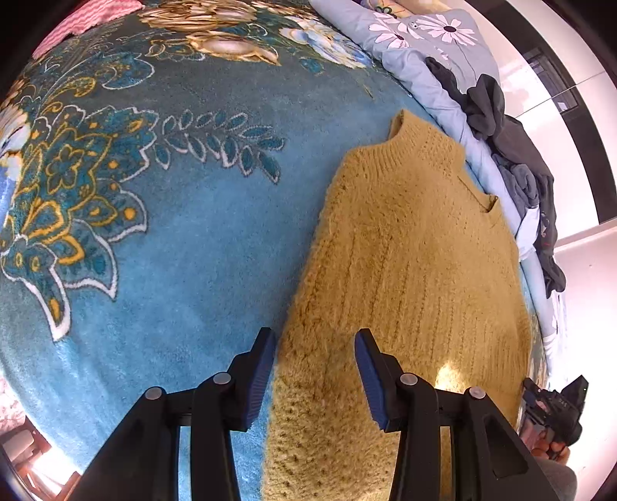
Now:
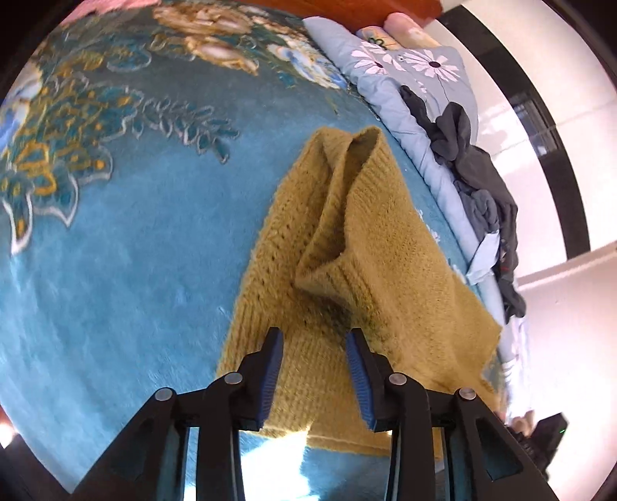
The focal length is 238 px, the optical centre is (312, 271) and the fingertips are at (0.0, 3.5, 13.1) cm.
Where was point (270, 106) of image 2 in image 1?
[305, 101]
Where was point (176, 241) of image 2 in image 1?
[247, 290]
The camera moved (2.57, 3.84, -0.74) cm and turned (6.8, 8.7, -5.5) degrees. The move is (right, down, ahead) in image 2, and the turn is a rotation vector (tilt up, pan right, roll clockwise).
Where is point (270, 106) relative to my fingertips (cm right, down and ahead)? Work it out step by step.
Same point in image 1: (305, 101)
Lens distortion: too large to triangulate
Estimated depth ~ 21.8 cm
Right of the camera ~ -4.7 cm
Down from the camera ~ -18.6 cm
From the fingertips = (right, down, depth) - fingertips = (-4.7, -18.6, 21.8) - (0.0, 3.5, 13.1) = (-4.7, -22.1, 8.7) cm
Between the fingers? no
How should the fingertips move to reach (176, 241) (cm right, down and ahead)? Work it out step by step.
Same point in image 1: (247, 290)
Lens distortion: significant, but it mostly cancels in the depth
With the camera's turn undone = (247, 290) rotated by (-6.8, -8.7, 5.5) degrees = (202, 312)
Parallax in y = 312 - 241 = 71 px
Pixels from centre = 312 - 271 = 41 px
Depth = (focal length * move down - pixels from centre * move ahead) / parallax = (238 * 3.84 - 41 * (-0.74)) / 71 = (913.92 - (-30.34)) / 71 = 944.26 / 71 = 13.3 cm
Right of the camera ~ -8.6 cm
Down from the camera ~ -1.9 cm
From the fingertips = (right, down, depth) - fingertips = (-8.6, -1.9, 13.3) - (0.0, 3.5, 13.1) = (-8.6, -5.4, 0.2) cm
Between the fingers? no
